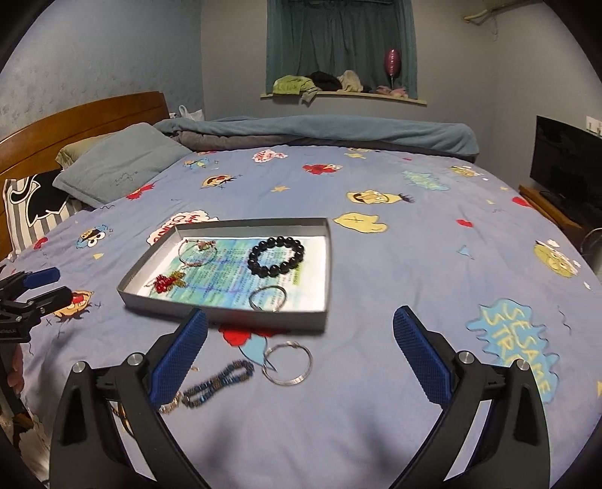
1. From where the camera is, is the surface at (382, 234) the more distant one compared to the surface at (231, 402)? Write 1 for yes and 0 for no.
1
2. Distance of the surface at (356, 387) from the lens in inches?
6.8 inches
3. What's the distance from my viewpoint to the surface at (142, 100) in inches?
45.2 inches
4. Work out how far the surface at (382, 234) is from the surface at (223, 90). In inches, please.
94.9 inches
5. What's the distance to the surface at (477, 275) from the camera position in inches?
10.4 inches
